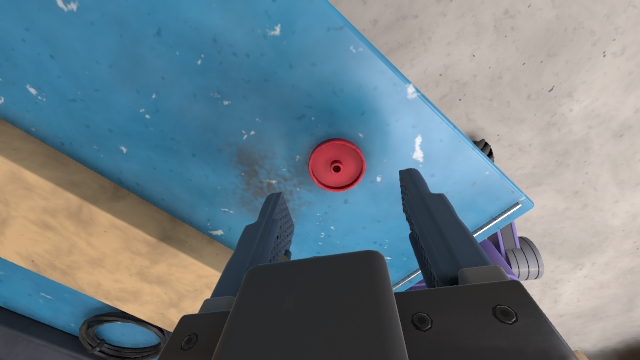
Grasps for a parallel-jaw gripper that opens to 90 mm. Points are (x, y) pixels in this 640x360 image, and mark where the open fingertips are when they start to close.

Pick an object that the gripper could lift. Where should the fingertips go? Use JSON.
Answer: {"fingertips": [[294, 164], [379, 163]]}

